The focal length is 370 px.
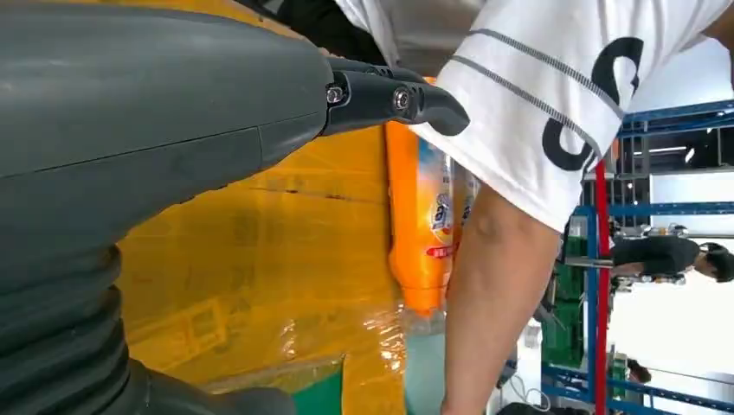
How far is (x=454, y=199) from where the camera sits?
445 millimetres

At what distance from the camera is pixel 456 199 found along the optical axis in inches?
17.62

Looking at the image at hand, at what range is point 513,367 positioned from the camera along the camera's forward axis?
36.62 inches

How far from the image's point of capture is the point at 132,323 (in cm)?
22.4
